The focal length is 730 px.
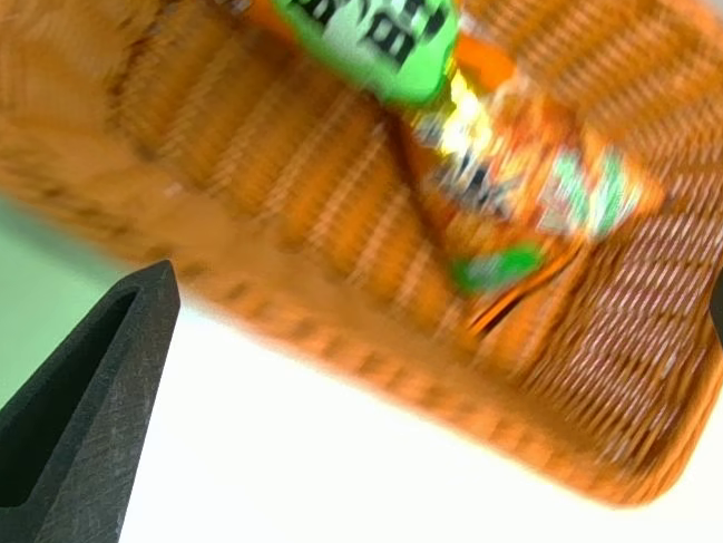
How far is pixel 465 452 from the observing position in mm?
343

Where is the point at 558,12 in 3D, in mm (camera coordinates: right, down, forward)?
(83, -108, 307)

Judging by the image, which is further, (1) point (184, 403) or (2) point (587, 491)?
(1) point (184, 403)

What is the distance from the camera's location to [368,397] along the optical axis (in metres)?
0.33

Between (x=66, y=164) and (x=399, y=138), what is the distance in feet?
0.50

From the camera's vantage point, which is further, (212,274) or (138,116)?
(138,116)

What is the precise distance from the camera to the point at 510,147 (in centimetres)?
31.8

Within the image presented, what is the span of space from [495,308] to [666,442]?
0.10 metres

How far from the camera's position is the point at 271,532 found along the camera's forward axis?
1.013 ft

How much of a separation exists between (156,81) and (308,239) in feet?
0.29

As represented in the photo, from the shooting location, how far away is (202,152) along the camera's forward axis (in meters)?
0.30

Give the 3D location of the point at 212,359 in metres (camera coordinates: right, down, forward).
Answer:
(-0.063, 0.038, 0.306)

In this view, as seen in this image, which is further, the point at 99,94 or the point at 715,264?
the point at 715,264

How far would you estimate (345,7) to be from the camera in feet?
0.82

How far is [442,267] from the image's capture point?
1.097 ft

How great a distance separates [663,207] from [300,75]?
0.597 feet

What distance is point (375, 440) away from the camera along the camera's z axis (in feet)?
1.08

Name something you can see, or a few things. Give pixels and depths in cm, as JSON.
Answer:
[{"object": "green label", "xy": [372, 1], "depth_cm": 25.1}]
